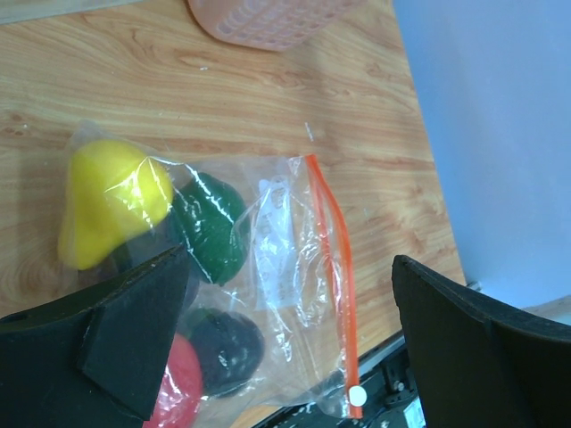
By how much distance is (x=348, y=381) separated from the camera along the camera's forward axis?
12.18 inches

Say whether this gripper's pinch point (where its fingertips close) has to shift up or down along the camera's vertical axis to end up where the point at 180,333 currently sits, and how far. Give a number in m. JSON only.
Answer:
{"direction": "down", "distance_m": 0.059}

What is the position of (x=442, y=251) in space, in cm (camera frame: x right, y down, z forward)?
(28.7, 6.6, 65.9)

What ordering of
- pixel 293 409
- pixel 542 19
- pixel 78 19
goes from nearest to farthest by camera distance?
pixel 78 19 → pixel 293 409 → pixel 542 19

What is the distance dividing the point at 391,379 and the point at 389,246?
187mm

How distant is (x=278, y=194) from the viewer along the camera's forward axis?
0.375 metres

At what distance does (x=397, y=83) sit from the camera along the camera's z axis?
682 millimetres

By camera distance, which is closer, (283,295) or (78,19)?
(78,19)

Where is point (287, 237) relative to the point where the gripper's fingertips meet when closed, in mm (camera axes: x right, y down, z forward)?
(-3, 4, 234)

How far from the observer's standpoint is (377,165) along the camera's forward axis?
1.847 feet

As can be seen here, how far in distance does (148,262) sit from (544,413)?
0.117 m

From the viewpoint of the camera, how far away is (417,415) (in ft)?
1.603

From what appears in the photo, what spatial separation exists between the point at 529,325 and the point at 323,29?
561 mm

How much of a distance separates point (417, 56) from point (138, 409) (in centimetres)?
87.5

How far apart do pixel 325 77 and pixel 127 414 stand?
1.645 feet

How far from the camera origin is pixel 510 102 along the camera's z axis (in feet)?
2.203

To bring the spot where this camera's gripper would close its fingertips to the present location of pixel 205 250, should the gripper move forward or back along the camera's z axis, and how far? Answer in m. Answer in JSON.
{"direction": "forward", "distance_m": 0.108}

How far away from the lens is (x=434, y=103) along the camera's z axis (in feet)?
2.542

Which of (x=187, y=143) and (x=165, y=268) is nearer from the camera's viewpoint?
(x=165, y=268)

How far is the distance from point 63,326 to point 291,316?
317mm

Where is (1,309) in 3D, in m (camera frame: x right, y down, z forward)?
(-0.180, 0.058, 0.214)

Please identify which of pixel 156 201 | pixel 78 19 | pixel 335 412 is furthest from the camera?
pixel 335 412

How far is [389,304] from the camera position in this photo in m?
0.501

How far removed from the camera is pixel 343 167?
49.8 cm

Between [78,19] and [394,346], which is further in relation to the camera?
[394,346]

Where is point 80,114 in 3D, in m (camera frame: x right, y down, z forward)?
(-0.165, -0.080, 0.270)

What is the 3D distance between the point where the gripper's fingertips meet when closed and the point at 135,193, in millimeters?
121
